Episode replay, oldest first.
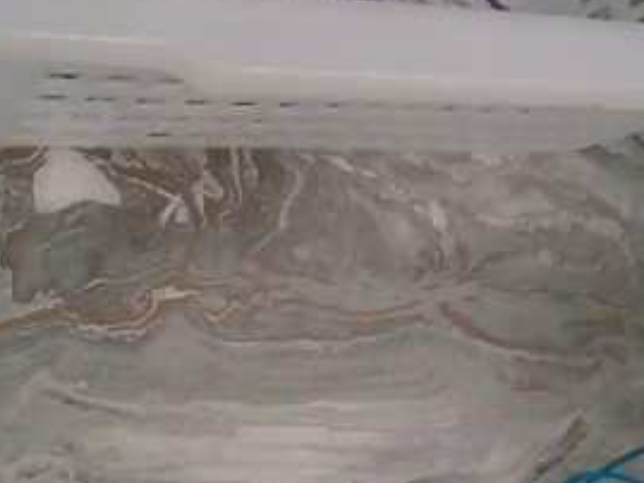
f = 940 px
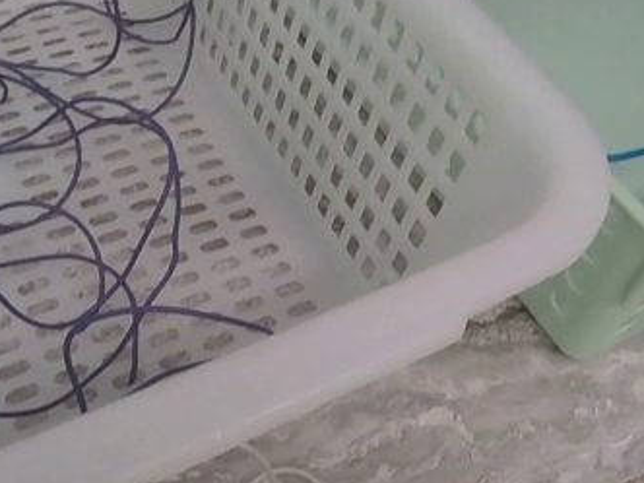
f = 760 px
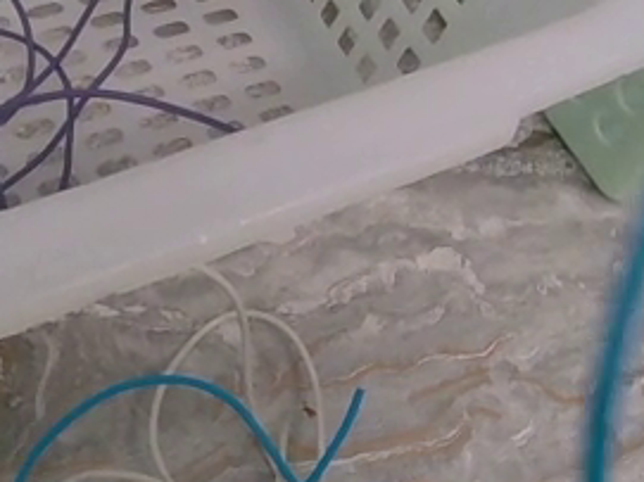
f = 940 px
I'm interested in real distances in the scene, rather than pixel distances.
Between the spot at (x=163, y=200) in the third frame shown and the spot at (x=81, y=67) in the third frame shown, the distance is 14.1 cm.
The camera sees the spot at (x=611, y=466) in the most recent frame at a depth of 23.4 cm.
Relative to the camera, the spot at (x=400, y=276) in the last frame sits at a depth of 24.8 cm.
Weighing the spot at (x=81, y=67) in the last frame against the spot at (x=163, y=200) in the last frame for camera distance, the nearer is the spot at (x=163, y=200) in the last frame.
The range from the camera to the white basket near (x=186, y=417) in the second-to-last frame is 13.0 cm.
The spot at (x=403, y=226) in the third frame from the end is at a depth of 26.6 cm.
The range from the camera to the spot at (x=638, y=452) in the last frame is 23.8 cm.
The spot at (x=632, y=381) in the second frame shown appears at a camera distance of 26.6 cm.
